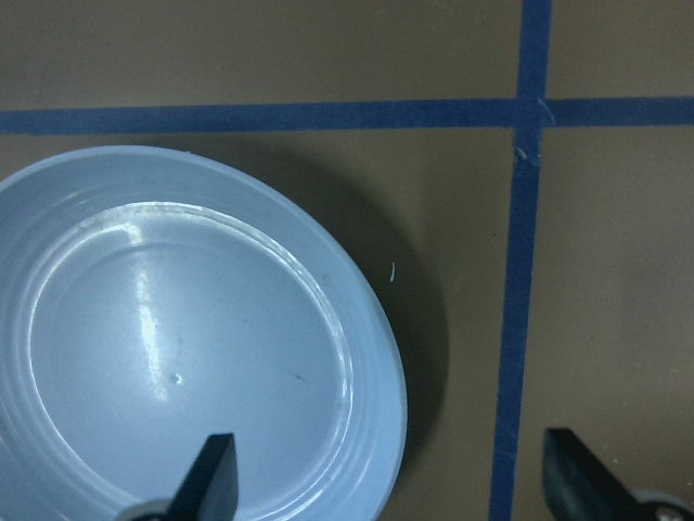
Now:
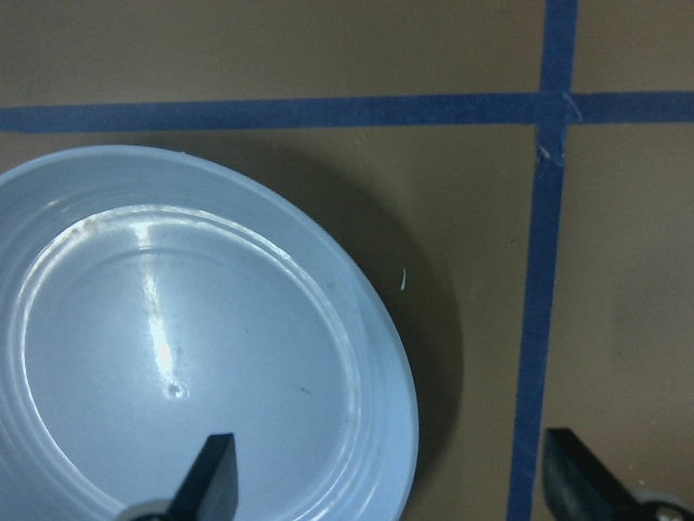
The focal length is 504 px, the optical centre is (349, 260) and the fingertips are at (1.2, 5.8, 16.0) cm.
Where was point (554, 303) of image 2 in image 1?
[532, 293]
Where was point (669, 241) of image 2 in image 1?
[637, 234]
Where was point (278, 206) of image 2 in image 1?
[277, 202]
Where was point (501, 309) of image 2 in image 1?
[483, 299]
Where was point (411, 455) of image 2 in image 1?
[400, 436]
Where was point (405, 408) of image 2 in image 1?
[395, 392]
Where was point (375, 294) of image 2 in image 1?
[368, 285]
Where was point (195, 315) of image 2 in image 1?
[196, 307]
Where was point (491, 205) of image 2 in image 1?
[474, 202]
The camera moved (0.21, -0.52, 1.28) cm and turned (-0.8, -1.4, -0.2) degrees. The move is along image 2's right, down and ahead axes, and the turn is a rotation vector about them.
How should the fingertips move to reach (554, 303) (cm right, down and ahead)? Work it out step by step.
Same point in image 1: (532, 293)
Lens distortion: small
With the camera's turn undone = (532, 293) rotated by (0.8, 1.4, 0.2) degrees = (546, 287)
Parallax in y = 287 - 303 = -16 px
Pixels from centre = 287 - 260 = 27 px
Depth = (focal length * move down - pixels from centre * move ahead) / parallax = (504 * (-0.52) - 27 * 1.28) / (-16) = (-262.08 - 34.56) / (-16) = -296.64 / (-16) = 18.5 cm
Right of the camera = (x - centre x) * depth / focal length = (554 - 349) * 18.5 / 504 = 7.5 cm
Down from the camera = (y - centre y) * depth / focal length = (303 - 260) * 18.5 / 504 = 1.6 cm
From the fingertips = (right, down, depth) - fingertips = (7.5, 1.6, 18.5) - (1.2, 5.8, 16.0) = (6.3, -4.2, 2.5) cm
Between the fingers? no
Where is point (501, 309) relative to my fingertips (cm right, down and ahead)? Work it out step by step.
Same point in image 1: (483, 299)
Lens distortion: small
With the camera's turn undone = (483, 299) rotated by (0.8, 1.4, 0.2) degrees = (496, 293)
Parallax in y = 293 - 309 = -16 px
Pixels from centre = 293 - 260 = 33 px
Depth = (focal length * move down - pixels from centre * move ahead) / parallax = (504 * (-0.52) - 33 * 1.28) / (-16) = (-262.08 - 42.24) / (-16) = -304.32 / (-16) = 19.0 cm
Right of the camera = (x - centre x) * depth / focal length = (501 - 349) * 19.0 / 504 = 5.7 cm
Down from the camera = (y - centre y) * depth / focal length = (309 - 260) * 19.0 / 504 = 1.8 cm
From the fingertips = (right, down, depth) - fingertips = (5.7, 1.8, 19.0) - (1.2, 5.8, 16.0) = (4.5, -4.0, 3.0) cm
Between the fingers? no
